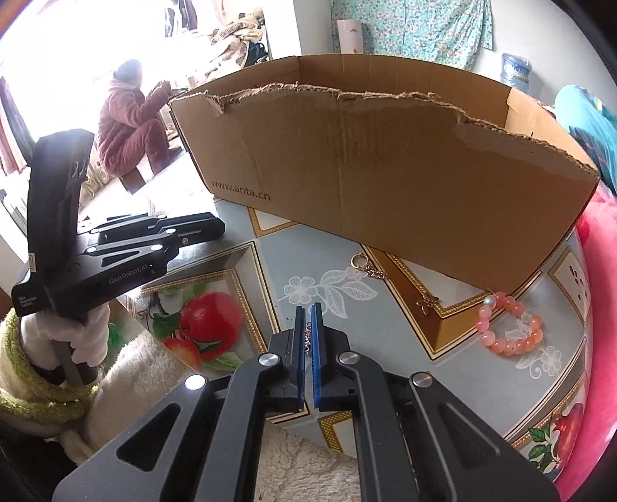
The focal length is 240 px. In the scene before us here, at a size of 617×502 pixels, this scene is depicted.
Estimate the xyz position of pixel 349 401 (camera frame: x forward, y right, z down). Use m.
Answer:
(0.068, 0.015, 0.049)

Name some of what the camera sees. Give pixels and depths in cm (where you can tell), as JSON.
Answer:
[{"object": "bench", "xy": [278, 270], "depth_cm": 16.8}, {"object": "silver charm", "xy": [307, 337]}]

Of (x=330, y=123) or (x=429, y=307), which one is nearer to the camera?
(x=330, y=123)

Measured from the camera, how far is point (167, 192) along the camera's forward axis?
0.860 ft

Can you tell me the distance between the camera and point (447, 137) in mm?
80

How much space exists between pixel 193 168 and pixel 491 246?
33.9cm

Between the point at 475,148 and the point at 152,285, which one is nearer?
the point at 475,148

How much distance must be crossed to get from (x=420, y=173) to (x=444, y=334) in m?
0.096

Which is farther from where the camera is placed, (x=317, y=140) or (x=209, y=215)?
(x=209, y=215)

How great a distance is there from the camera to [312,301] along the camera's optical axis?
0.150 metres

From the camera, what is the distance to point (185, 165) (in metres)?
0.300

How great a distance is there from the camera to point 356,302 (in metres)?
0.145

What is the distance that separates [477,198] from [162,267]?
0.182m

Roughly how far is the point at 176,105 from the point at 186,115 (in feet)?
0.049

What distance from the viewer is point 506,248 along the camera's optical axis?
0.327 ft

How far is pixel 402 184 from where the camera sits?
11.4 cm

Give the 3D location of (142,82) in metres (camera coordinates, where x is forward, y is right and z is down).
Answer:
(0.897, -1.011, -1.061)

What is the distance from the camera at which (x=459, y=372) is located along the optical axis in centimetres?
10.5
